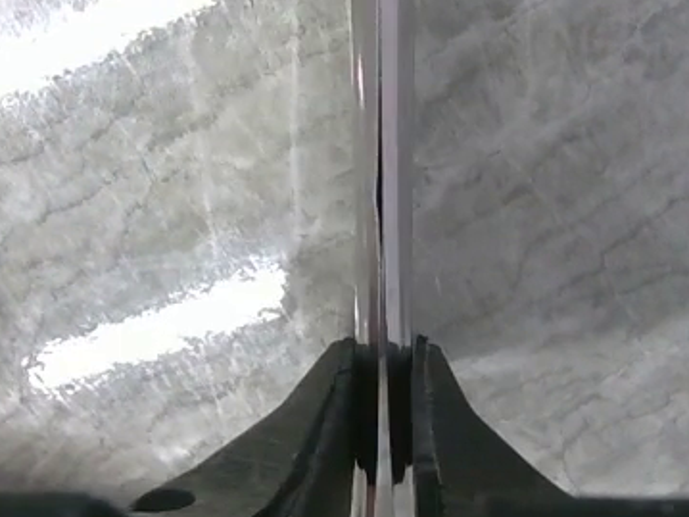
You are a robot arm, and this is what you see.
What's the camera's distance to pixel (371, 229)? In cm, please. Round it.
Answer:
approx. 14 cm
Please tell me the depth of pixel (189, 371) as seen from the camera. In cm, please. Round it.
Answer:
approx. 16 cm
What's the range from the camera to pixel (455, 68)? In cm, please. Round it.
Answer:
approx. 13 cm
